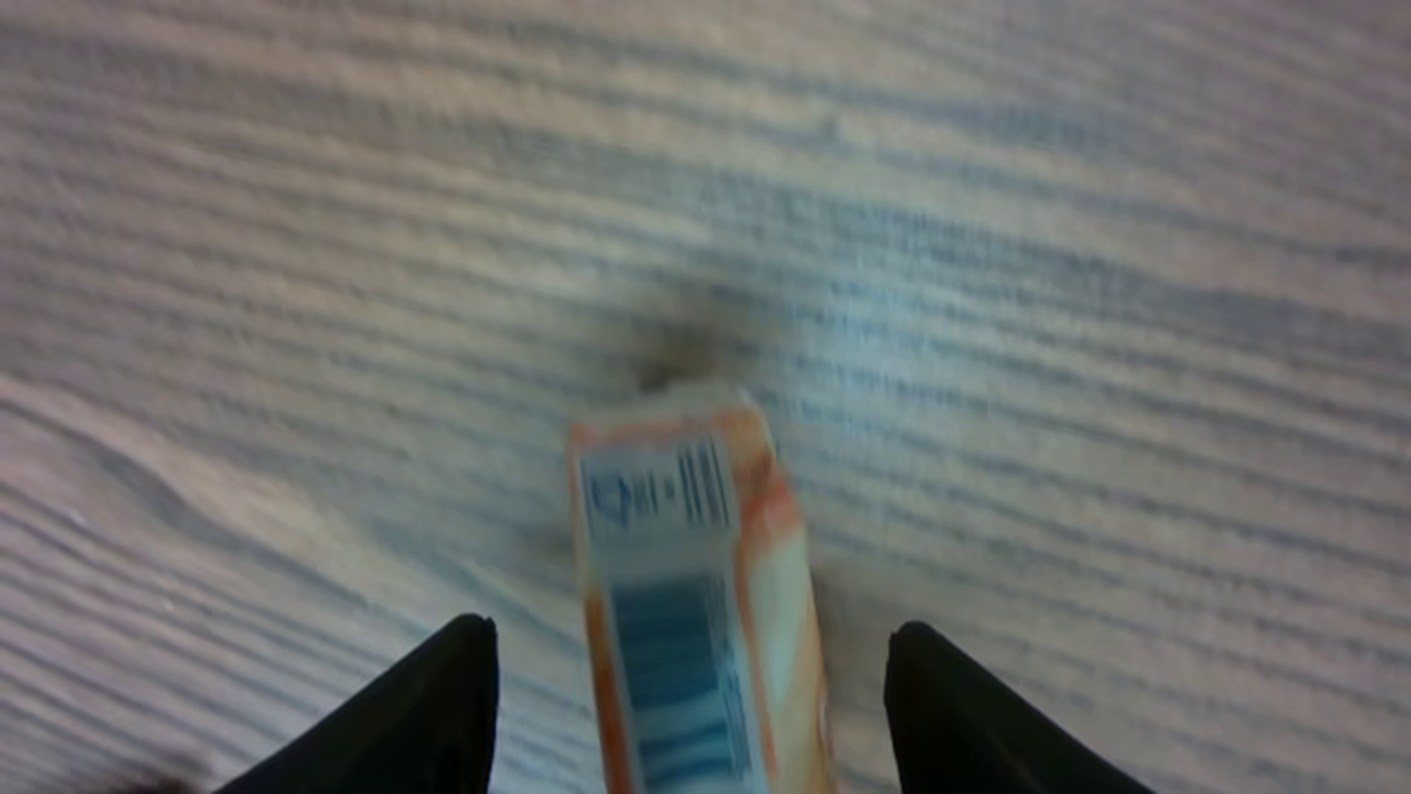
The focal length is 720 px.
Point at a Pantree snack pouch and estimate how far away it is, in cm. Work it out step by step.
Pixel: (688, 519)
Opposite edges: (585, 610), (808, 581)
Apparent span = √((808 − 585)² + (610 − 581)²) = 225 px
True span ≈ 2.5 cm
Distance from the camera = focal length × true span / apparent span = 720 × 2.5 / 225 = 8.0 cm
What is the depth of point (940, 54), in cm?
13.4
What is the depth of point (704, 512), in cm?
7.8
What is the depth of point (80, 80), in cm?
13.5
